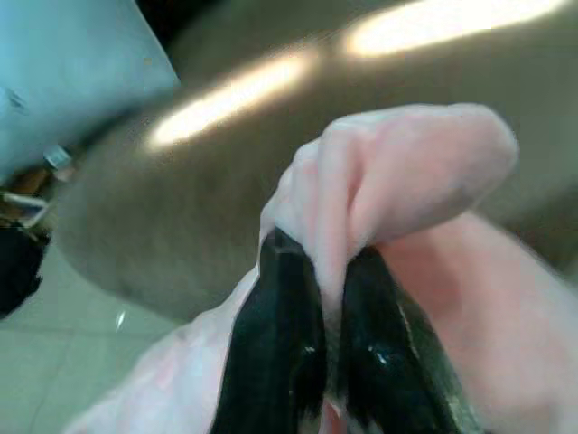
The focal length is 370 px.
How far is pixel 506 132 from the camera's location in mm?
81

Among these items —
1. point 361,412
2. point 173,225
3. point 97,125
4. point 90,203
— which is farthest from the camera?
point 97,125

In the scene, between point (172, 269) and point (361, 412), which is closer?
point (361, 412)

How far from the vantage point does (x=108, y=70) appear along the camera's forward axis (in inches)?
14.74

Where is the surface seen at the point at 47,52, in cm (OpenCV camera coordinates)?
(-23.9, -16.0, 36.1)

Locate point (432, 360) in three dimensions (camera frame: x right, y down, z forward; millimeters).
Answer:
(24, 24, 61)

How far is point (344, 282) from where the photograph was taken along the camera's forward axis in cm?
7.1

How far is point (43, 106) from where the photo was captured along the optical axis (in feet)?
1.288

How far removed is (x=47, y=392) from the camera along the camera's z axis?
906 mm

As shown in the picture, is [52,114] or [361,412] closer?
[361,412]

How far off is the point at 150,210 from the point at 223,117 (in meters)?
0.093

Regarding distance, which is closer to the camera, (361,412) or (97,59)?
(361,412)

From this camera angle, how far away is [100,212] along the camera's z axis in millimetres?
327

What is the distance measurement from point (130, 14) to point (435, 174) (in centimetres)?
41.8

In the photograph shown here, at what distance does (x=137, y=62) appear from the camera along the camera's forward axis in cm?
37.7

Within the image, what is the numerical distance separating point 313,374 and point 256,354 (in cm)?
1.0

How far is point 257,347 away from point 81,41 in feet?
1.349

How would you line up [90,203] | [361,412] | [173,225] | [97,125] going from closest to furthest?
[361,412] → [173,225] → [90,203] → [97,125]

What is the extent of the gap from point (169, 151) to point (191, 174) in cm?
3.7

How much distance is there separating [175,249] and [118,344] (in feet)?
2.338

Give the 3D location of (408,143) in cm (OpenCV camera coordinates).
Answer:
(2.5, -1.5, 7.7)

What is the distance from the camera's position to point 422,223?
80 mm

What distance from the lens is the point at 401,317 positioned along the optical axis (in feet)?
0.210
